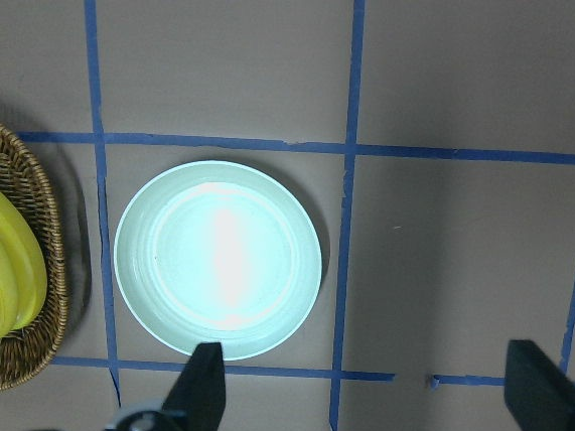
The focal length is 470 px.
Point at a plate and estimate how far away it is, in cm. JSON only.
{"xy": [218, 261], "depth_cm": 46.6}
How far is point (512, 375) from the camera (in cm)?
14.1
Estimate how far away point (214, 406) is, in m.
0.133
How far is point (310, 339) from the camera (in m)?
0.491
